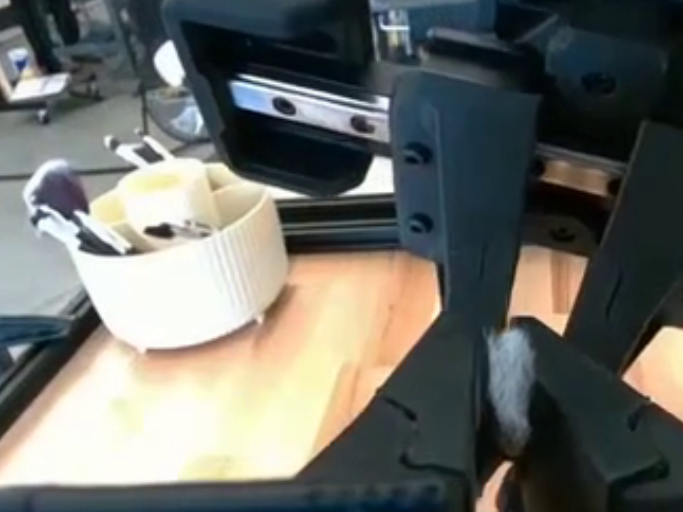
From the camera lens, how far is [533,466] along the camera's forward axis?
8.4 centimetres

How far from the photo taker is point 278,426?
0.441 m

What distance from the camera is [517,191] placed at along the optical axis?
129mm

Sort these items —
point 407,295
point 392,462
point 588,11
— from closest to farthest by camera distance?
point 392,462 < point 588,11 < point 407,295

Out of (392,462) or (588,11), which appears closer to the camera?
(392,462)

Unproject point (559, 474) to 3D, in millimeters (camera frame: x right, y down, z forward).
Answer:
(24, 24, 74)

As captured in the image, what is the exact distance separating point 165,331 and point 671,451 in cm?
47.2

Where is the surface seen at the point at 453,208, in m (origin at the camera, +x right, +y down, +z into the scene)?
(0.023, -0.010, 0.134)

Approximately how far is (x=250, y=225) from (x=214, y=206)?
1.65 inches

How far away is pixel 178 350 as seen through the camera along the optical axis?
0.530 metres

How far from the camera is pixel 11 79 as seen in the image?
423.5 cm

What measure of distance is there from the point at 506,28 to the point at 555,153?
27 mm

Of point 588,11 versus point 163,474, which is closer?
point 588,11

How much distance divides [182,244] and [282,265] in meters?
0.095

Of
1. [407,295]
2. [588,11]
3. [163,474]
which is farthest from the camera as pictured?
[407,295]

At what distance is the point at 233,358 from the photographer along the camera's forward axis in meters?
0.509

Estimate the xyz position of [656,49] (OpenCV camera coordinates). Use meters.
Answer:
(0.058, -0.038, 0.118)

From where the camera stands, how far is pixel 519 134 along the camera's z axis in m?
0.125

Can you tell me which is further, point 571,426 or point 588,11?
point 588,11

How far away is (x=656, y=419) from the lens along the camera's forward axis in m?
0.068

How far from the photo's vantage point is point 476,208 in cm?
13.3

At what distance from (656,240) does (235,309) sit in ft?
1.352

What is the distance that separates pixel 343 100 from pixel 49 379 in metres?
0.445
